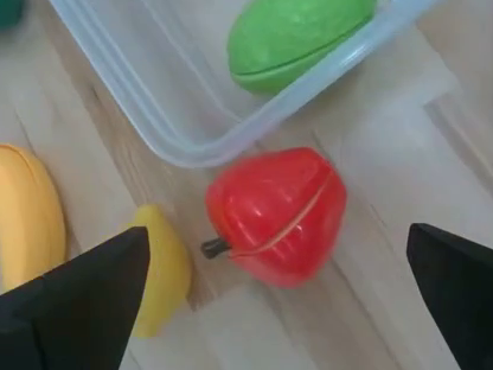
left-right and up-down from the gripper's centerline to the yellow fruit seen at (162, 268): 5cm to the left and 5cm down
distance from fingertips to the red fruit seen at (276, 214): 4cm
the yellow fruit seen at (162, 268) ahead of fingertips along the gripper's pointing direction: 6cm
